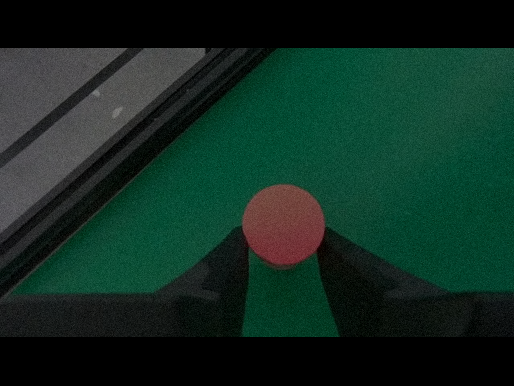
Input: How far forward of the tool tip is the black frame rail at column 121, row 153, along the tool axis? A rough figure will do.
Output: ~6 cm
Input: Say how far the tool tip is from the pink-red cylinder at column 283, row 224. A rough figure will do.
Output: ~2 cm
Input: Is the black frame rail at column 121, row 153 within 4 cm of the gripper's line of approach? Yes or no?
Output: no
